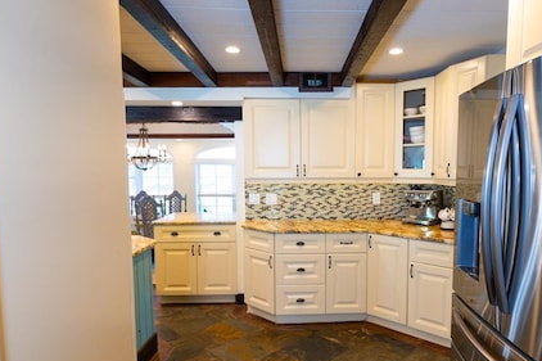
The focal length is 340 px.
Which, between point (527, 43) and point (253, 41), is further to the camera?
point (253, 41)

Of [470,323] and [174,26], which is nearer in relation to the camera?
[470,323]

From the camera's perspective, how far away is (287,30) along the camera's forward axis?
2209 mm

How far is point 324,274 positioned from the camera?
2.90m

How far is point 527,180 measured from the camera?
3.02 ft

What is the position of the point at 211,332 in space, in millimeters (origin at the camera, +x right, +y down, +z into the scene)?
(-482, 1288, 2893)

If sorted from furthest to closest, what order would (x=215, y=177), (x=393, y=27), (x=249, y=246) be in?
(x=215, y=177) > (x=249, y=246) > (x=393, y=27)

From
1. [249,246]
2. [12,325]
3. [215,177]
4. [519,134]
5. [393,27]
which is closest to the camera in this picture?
[12,325]

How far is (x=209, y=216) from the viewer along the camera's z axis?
12.5 ft

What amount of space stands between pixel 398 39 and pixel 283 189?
1.74 m

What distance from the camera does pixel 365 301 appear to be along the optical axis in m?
2.86

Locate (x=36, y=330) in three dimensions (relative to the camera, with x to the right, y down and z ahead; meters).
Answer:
(-0.48, 0.32, 0.77)

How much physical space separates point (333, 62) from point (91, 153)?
88.0 inches

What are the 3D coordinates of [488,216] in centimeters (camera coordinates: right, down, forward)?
(76, 12, 108)

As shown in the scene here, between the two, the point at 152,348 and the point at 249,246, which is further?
the point at 249,246

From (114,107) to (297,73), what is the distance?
7.31ft

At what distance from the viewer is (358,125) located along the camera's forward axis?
316 centimetres

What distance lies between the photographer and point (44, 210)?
81cm

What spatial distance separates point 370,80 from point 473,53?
3.17ft

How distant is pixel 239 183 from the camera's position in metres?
3.47

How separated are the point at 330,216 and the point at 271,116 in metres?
1.15

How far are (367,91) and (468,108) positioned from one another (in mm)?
1887

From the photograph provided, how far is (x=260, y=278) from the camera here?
309 centimetres
